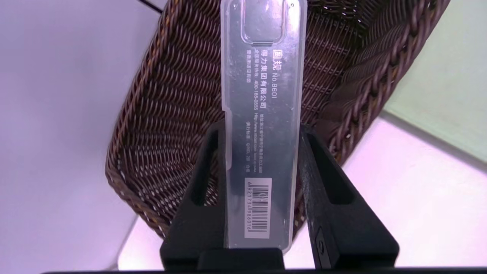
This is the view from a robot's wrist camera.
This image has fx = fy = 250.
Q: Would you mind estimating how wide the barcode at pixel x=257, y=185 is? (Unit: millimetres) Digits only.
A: 16
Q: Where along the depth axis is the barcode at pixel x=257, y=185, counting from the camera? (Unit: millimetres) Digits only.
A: 152
